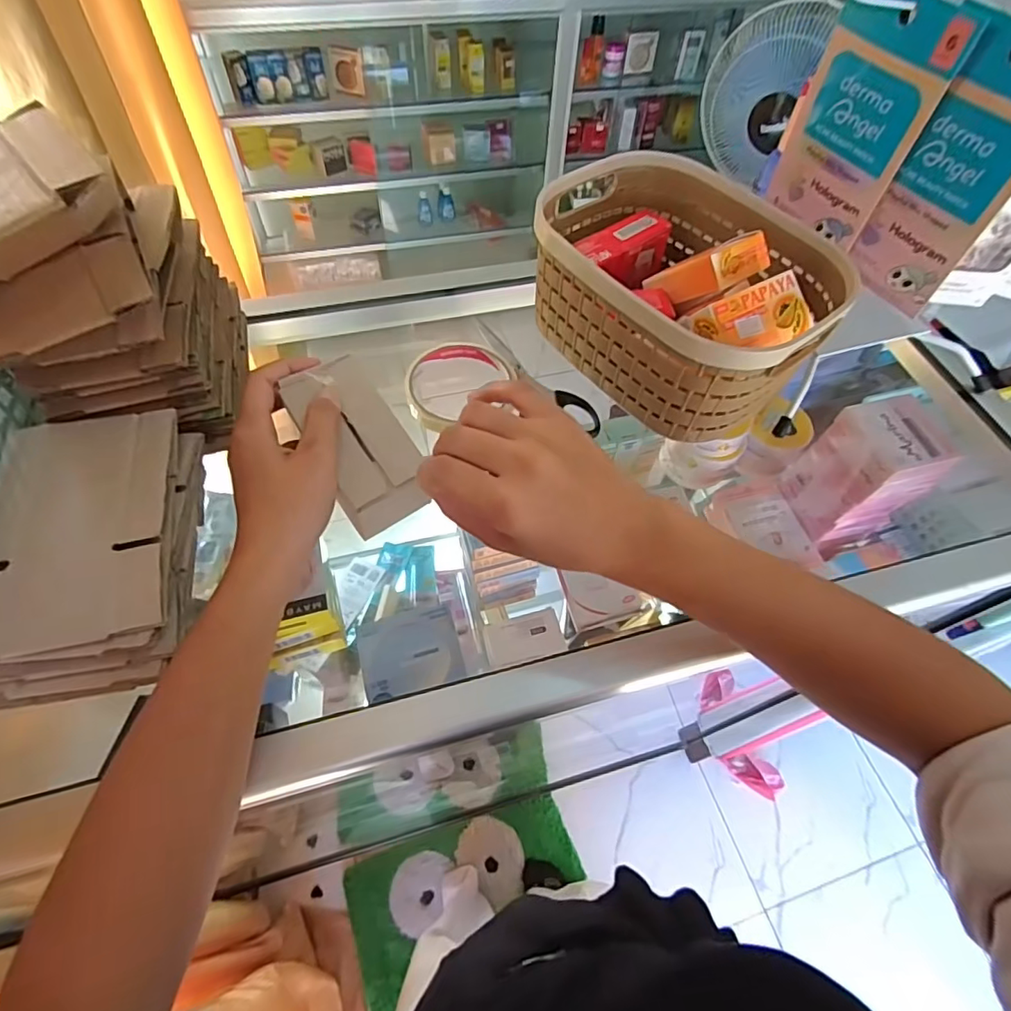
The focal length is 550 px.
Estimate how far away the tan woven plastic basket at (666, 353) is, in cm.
41.0
